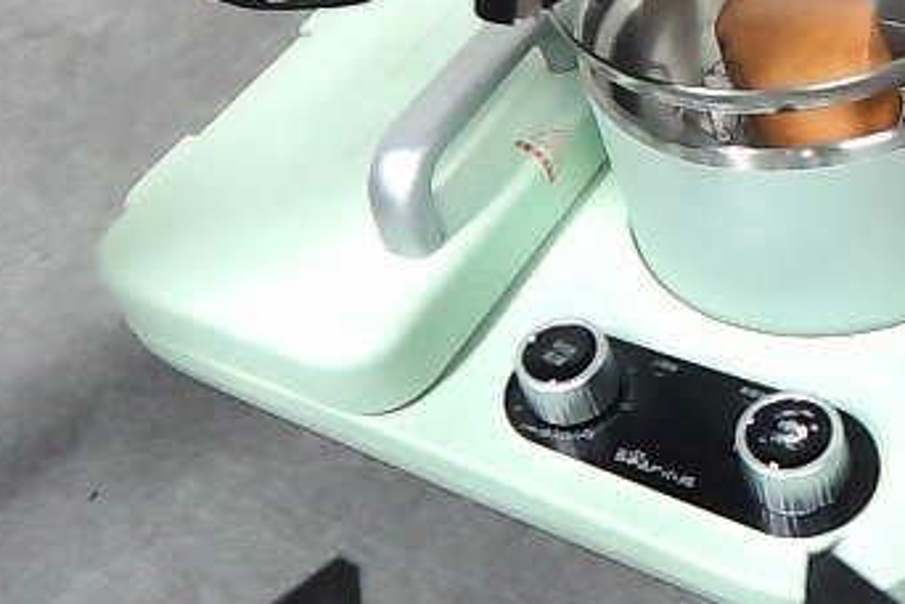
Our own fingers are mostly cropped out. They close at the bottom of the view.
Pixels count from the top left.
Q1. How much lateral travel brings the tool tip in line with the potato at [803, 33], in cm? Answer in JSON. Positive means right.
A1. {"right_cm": 7.3}

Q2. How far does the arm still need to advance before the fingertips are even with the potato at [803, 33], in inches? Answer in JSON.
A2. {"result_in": 11.1}

